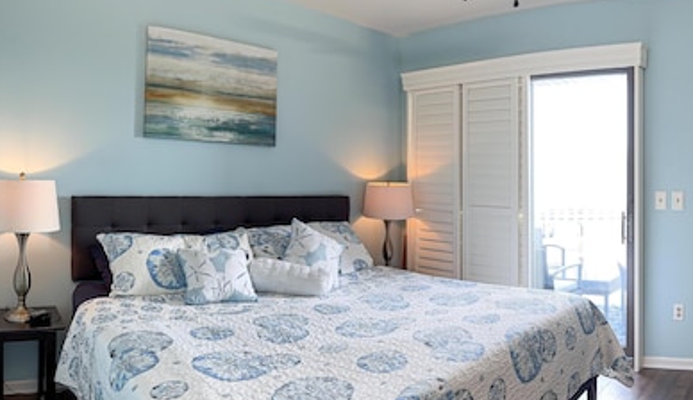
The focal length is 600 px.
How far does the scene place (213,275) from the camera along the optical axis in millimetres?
3013

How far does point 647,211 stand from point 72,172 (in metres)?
3.52

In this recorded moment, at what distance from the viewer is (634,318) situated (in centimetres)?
376

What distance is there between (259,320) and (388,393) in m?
1.01

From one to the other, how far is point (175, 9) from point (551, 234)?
2.94 metres

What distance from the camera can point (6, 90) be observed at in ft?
11.2

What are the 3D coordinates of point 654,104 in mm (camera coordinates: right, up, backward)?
(2026, 630, -3768)

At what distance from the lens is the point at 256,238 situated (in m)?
3.68

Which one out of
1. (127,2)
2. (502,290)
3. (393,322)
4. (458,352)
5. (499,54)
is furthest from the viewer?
(499,54)

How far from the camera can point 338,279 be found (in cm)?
348

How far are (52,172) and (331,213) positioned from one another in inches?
70.2

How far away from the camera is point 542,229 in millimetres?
4290

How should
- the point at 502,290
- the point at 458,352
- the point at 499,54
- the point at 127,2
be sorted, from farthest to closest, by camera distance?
the point at 499,54 > the point at 127,2 > the point at 502,290 > the point at 458,352

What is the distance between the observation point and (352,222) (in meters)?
4.83

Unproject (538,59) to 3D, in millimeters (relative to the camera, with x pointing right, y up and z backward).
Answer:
(1327, 964, -4054)

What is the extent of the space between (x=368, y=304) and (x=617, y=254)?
7.17 feet

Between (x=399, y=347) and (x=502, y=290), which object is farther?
(x=502, y=290)

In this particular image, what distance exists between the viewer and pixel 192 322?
8.50 ft

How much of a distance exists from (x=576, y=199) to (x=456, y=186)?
902mm

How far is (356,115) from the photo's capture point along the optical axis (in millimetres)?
4806

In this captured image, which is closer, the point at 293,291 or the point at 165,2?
the point at 293,291

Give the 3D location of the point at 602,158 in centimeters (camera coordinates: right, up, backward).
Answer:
(179, 29, -404)

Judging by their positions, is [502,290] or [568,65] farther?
[568,65]
